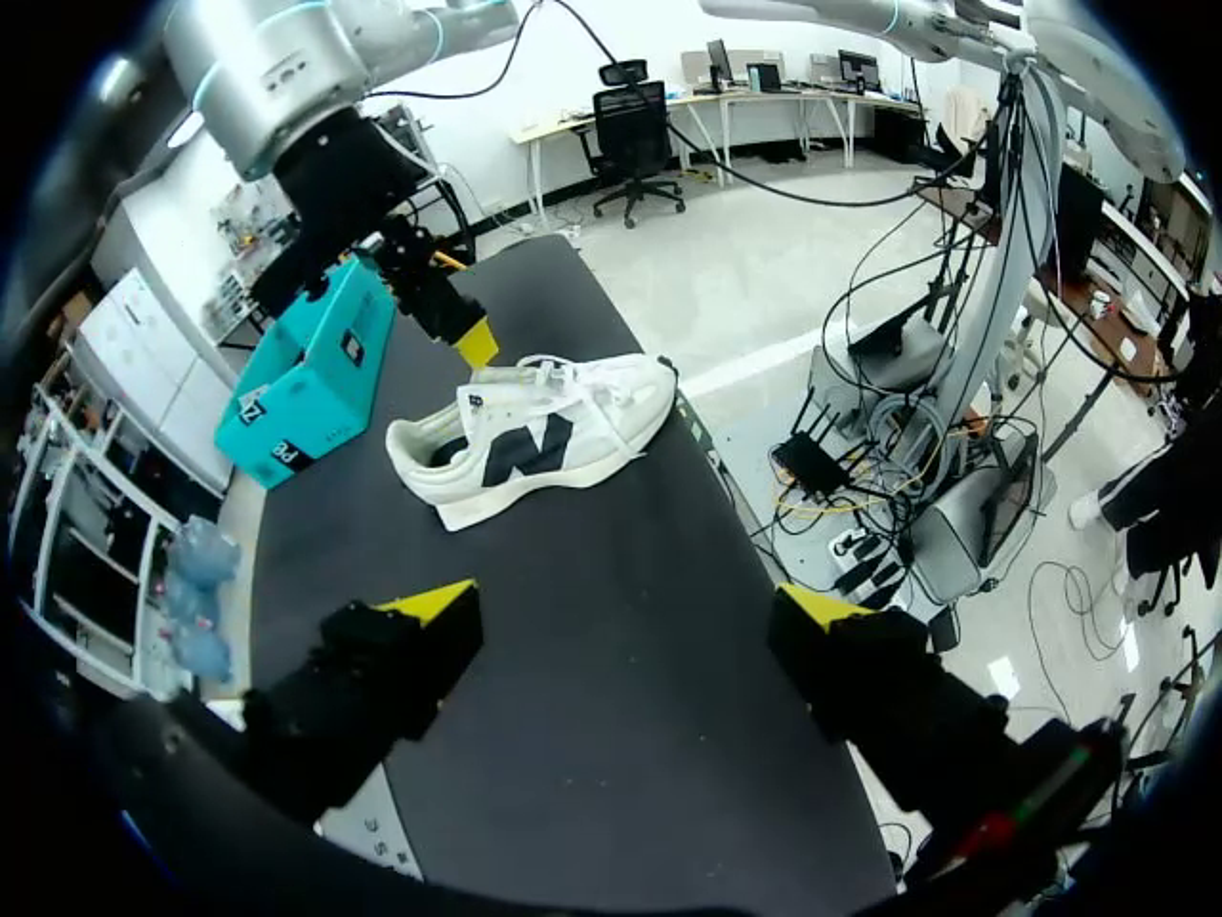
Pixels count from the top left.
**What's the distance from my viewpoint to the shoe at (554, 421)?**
35.7 centimeters

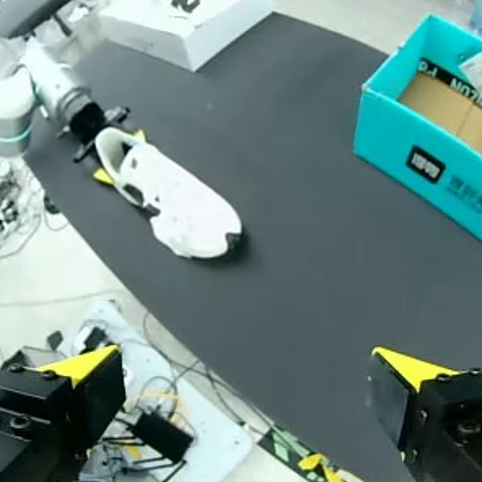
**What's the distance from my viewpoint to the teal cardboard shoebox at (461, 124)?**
55.1 centimeters

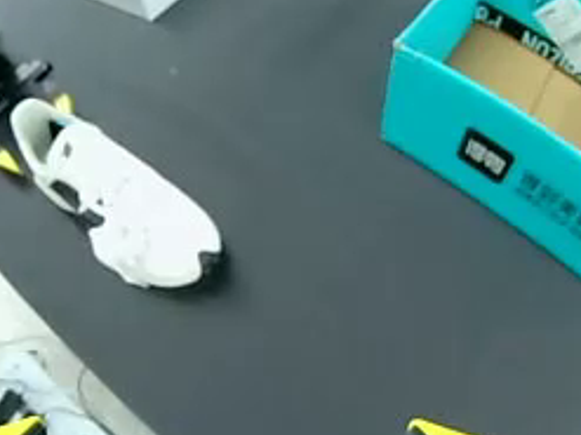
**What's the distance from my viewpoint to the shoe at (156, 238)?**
48.2 centimeters

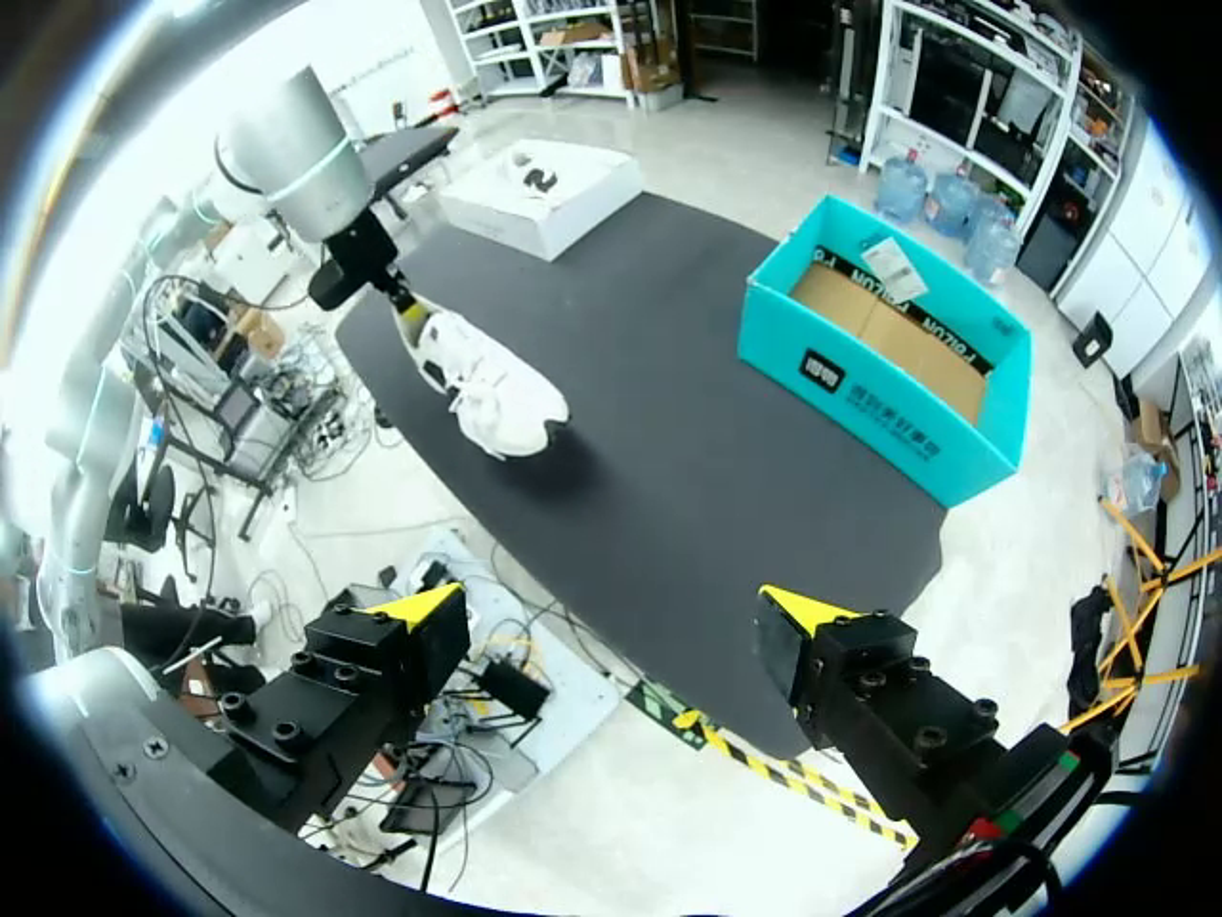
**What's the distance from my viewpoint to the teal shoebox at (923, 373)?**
50.2 centimeters

